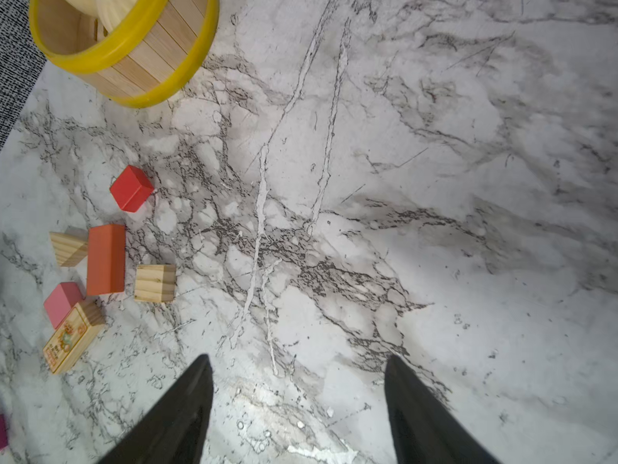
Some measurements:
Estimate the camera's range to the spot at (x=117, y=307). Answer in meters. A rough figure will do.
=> About 0.24 meters.
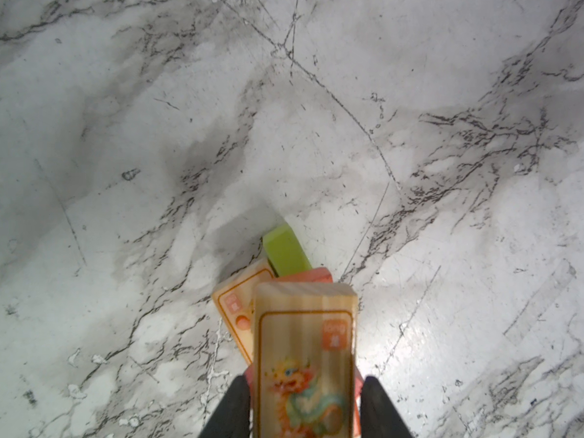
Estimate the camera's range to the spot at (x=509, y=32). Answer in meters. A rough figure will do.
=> About 0.18 meters.
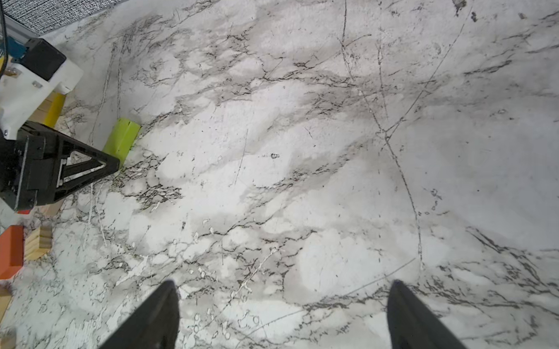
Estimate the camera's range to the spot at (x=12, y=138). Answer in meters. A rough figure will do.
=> About 0.26 meters.
